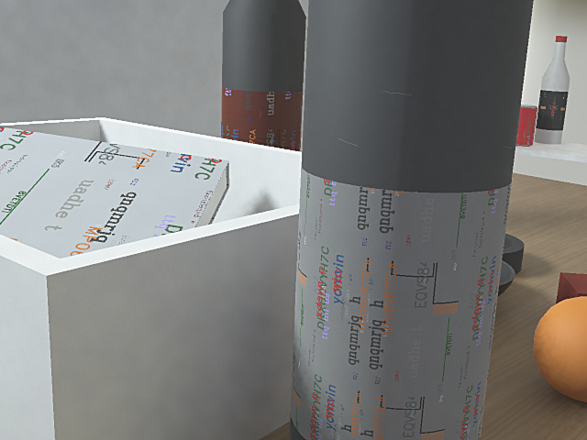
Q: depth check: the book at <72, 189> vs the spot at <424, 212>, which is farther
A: The book at <72, 189>
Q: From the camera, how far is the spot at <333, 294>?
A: 0.269m
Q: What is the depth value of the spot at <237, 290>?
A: 0.329m
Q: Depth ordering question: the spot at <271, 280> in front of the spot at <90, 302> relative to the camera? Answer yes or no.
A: No
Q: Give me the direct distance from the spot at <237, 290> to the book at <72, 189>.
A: 0.239m
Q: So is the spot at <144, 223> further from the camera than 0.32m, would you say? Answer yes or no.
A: Yes
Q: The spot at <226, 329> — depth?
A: 0.328m
